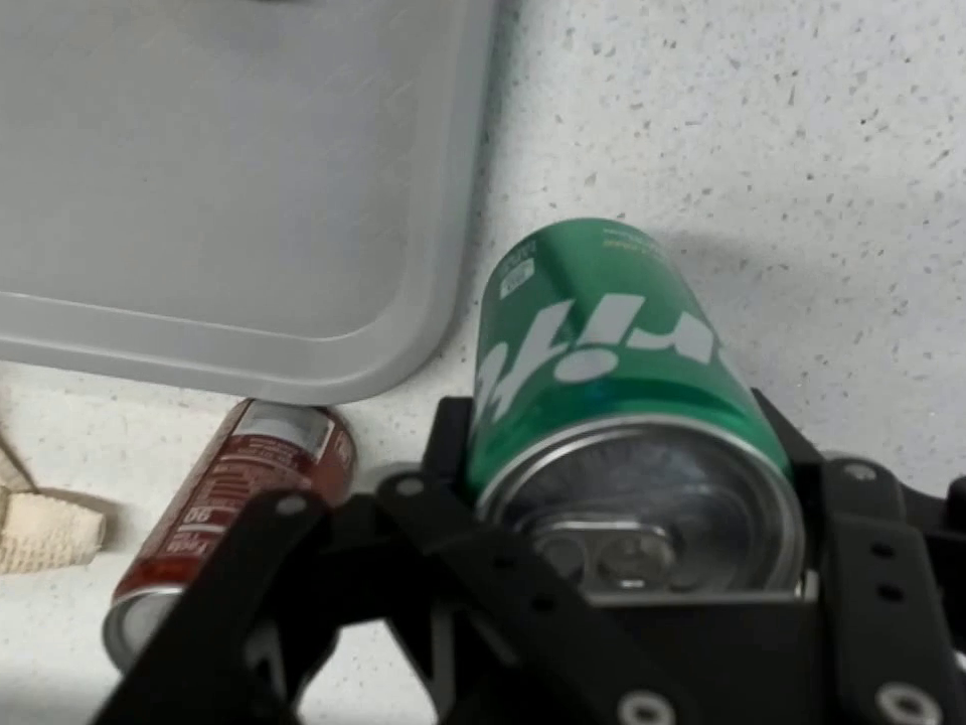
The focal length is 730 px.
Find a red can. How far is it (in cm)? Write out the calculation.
Location: (283, 449)
Edges: (114, 590), (337, 417)
Apparent span = sqrt((337 - 114)^2 + (590 - 417)^2) = 282 px
Real span ≈ 9.9 cm
Distance from the camera = focal length * real span / apparent span = 730 * 9.9 / 282 = 25.6 cm
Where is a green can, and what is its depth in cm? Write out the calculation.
Location: (632, 466)
Edges: (474, 421), (753, 399)
Apparent span = sqrt((753 - 474)^2 + (421 - 399)^2) = 280 px
Real span ≈ 5.1 cm
Distance from the camera = focal length * real span / apparent span = 730 * 5.1 / 280 = 13.3 cm
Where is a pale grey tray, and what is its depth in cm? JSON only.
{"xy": [140, 184], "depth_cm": 25.2}
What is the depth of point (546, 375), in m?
0.133
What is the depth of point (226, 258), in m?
0.263
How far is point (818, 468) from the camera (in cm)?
12.3
